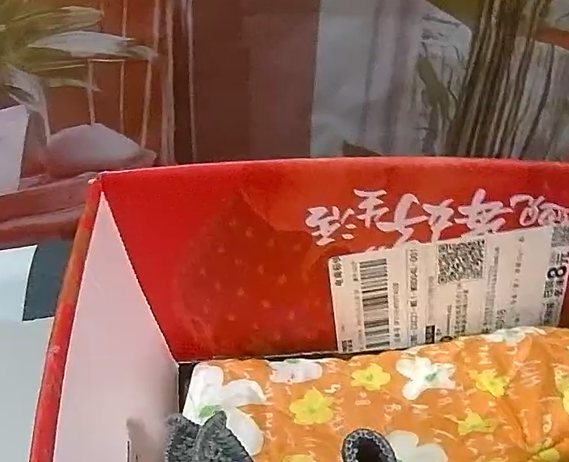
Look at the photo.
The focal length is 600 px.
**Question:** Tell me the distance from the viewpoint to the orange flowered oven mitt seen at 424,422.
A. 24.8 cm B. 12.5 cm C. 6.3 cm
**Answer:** A. 24.8 cm

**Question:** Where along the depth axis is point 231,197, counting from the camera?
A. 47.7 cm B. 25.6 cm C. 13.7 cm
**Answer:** B. 25.6 cm

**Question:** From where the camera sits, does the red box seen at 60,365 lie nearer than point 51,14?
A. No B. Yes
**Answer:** B. Yes

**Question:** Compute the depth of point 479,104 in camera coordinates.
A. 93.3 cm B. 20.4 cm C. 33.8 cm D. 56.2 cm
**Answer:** D. 56.2 cm

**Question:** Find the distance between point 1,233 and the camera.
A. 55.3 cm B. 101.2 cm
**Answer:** A. 55.3 cm

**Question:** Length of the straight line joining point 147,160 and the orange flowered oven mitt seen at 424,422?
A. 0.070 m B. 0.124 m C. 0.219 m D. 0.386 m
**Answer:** D. 0.386 m

